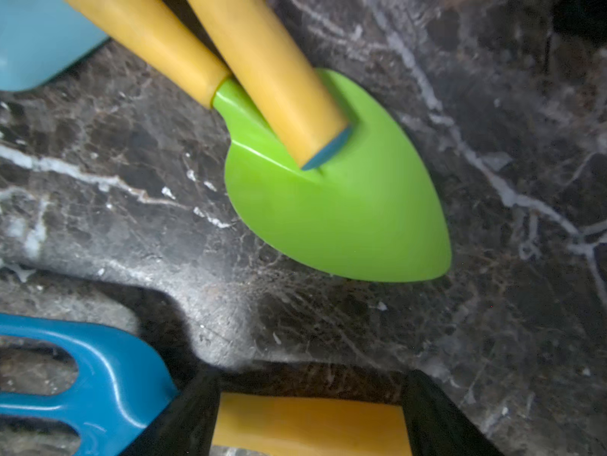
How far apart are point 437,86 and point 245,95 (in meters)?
0.09

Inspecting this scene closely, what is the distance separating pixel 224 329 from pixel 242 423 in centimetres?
3.7

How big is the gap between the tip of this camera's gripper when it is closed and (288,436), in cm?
3.3

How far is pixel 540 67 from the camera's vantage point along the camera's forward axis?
0.386ft

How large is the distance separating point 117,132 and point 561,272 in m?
0.22

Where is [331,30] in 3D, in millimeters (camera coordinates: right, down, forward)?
(12, -81, 115)

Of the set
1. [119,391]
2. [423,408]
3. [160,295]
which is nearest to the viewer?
[423,408]

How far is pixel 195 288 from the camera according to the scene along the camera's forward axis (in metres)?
0.12

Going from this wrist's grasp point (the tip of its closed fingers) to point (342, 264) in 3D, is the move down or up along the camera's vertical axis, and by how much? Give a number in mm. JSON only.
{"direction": "up", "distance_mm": 38}

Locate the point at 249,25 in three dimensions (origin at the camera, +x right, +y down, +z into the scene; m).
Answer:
(-0.018, -0.064, 0.088)

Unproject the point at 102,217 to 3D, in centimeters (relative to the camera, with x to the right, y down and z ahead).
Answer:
(-9.1, -0.4, 11.7)

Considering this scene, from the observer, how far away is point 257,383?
0.12 meters

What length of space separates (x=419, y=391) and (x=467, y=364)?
6.7cm

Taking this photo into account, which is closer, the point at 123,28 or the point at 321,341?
the point at 123,28

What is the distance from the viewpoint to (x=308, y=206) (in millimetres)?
112

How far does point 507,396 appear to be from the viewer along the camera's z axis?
12.5cm

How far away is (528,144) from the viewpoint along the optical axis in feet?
0.39

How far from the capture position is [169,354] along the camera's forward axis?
0.395 feet

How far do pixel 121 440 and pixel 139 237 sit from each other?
3.03 inches

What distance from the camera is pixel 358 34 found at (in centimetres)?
11.5

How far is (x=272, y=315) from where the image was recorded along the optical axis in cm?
12.0

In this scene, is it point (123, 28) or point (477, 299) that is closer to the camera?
point (123, 28)

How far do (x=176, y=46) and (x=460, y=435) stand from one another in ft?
0.47

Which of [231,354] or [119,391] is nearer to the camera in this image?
[119,391]

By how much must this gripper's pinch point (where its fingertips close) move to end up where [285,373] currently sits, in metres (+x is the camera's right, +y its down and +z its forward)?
(-0.011, 0.012, 0.028)

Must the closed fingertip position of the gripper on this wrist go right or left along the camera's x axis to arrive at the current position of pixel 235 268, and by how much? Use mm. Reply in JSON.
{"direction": "left", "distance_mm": 34}

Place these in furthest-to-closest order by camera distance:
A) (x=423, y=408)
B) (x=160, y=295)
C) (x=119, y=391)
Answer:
(x=160, y=295) > (x=119, y=391) > (x=423, y=408)
